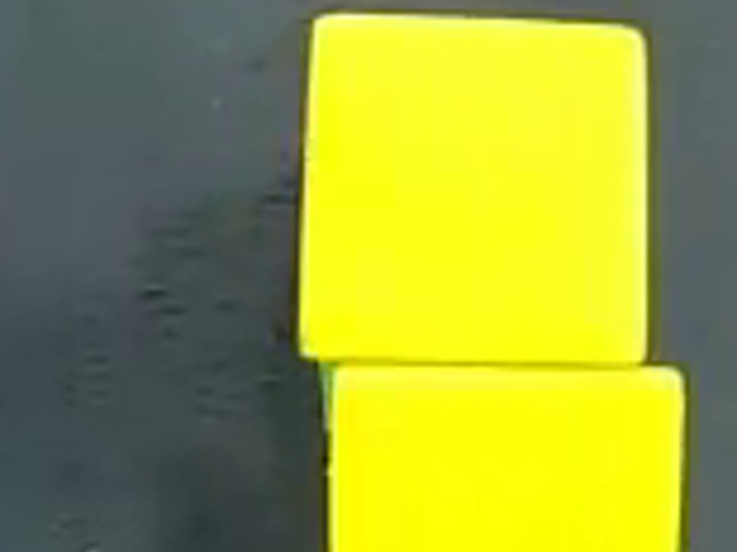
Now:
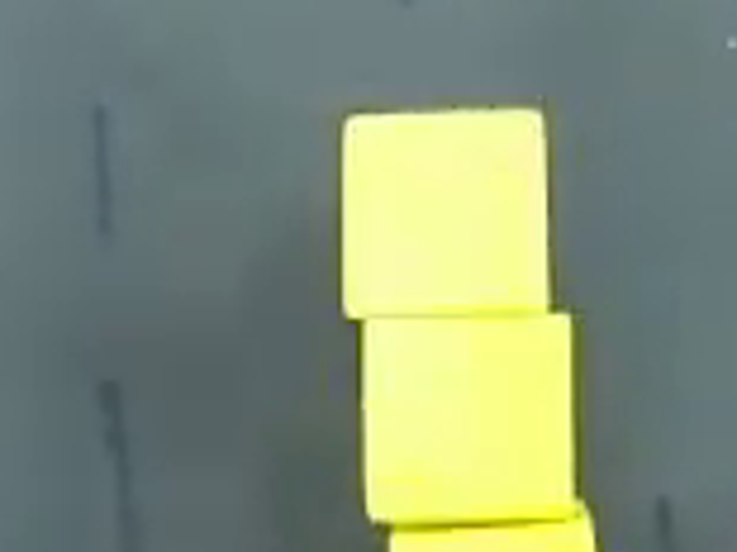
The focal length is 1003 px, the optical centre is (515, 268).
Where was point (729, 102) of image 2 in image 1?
out of view
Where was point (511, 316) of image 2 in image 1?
[589, 345]
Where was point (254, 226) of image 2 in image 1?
[153, 182]
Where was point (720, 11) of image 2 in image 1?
out of view
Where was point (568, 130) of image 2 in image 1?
hidden
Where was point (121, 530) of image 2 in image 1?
out of view
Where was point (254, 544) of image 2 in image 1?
out of view
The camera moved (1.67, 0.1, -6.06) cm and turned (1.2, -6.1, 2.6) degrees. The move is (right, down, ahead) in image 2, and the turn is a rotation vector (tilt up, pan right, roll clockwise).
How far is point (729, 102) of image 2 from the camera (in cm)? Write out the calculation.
Same point in image 1: out of view, so can't triangulate
Estimated depth ≈ 24.0 cm
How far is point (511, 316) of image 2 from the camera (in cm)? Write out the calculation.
Same point in image 1: (589, 345)
Lens distortion: small
With the camera's turn undone = (589, 345) rotated by (-1.2, 6.1, -2.6) degrees = (702, 361)
Parallax in x = 702 - 511 = 191 px
Pixels from centre = 702 - 515 = 187 px
Depth = (focal length * move right - pixels from centre * move ahead) / parallax = (1003 * 1.67 - 187 * (-6.06)) / 191 = (1675.01 - (-1133.22)) / 191 = 2808.23 / 191 = 14.7 cm
